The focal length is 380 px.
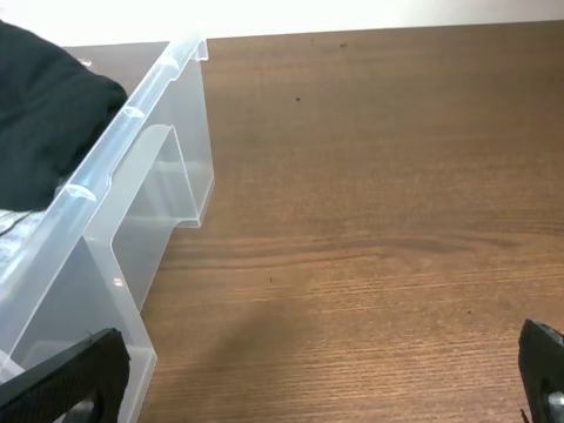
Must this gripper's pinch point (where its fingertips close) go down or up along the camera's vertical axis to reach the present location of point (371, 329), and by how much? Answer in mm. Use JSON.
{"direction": "down", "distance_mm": 41}

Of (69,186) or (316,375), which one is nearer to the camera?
(69,186)

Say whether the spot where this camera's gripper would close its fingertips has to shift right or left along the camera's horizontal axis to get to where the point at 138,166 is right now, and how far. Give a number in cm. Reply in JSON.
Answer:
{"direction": "left", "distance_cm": 7.9}

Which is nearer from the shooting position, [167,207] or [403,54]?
[167,207]

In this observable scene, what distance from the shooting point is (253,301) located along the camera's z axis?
259 millimetres

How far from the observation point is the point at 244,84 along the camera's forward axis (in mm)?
468

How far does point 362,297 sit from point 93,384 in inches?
7.81

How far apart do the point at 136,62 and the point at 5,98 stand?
330 millimetres

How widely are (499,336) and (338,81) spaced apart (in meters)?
0.340

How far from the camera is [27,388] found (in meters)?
0.069

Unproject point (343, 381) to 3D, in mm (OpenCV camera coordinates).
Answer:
(36, 98, 218)

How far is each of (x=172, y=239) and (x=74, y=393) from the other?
9.00 inches

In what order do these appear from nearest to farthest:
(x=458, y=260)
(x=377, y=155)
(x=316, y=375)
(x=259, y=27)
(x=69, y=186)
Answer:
(x=69, y=186) → (x=316, y=375) → (x=458, y=260) → (x=377, y=155) → (x=259, y=27)

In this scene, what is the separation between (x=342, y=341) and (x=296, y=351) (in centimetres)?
2.9

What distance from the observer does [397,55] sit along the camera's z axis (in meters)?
0.507

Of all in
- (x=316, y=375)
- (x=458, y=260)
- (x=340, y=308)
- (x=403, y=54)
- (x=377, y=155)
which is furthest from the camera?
(x=403, y=54)

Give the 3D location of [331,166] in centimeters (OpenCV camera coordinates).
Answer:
(4.7, -4.2, 35.1)

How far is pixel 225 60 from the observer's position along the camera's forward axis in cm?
51.5

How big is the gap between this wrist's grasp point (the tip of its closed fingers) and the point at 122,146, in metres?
0.113

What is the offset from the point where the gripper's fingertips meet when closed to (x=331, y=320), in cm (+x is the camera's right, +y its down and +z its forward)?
(2.7, 3.6, 15.1)

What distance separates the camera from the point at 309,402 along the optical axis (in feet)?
0.694

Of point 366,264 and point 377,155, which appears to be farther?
point 377,155

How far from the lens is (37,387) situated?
0.230ft

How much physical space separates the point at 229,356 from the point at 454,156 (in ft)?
0.883

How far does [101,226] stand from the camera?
6.68 inches

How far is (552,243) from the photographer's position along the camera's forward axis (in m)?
0.276

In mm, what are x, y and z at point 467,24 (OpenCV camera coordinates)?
(290, -294, 574)
